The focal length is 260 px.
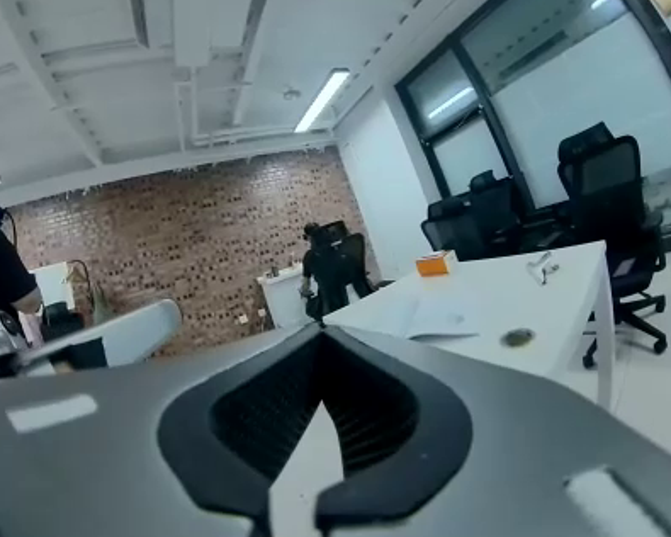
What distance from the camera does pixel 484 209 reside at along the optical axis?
2.277m

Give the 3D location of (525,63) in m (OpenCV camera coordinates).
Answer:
(1.763, -1.681, 1.497)

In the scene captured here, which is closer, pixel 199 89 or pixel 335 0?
pixel 335 0

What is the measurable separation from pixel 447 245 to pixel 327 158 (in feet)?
8.054

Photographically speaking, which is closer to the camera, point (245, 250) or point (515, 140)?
point (515, 140)

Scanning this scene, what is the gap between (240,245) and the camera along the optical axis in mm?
3117

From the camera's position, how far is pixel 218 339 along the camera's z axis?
3003 mm

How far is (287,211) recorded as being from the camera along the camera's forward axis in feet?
11.187

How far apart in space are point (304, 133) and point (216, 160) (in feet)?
4.644

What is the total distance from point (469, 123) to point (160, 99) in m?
3.268

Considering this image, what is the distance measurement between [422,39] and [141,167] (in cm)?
354.9

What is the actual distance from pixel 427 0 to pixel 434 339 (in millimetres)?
2832

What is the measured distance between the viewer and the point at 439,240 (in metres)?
2.147

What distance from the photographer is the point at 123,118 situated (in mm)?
1895

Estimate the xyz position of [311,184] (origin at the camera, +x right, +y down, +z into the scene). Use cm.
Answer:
(-34.8, -121.6, 357.8)

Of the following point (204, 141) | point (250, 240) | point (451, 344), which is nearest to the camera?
point (451, 344)

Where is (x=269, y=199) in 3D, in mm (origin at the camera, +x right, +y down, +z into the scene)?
(-900, -905, 3295)

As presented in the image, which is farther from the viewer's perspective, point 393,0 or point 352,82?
point 352,82

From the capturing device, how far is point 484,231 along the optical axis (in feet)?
6.480

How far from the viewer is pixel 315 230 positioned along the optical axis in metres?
1.905

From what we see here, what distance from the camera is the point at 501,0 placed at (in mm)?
1265

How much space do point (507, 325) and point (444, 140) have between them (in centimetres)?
274.3

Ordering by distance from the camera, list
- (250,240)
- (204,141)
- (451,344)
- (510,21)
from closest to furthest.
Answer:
(451,344) < (510,21) < (204,141) < (250,240)
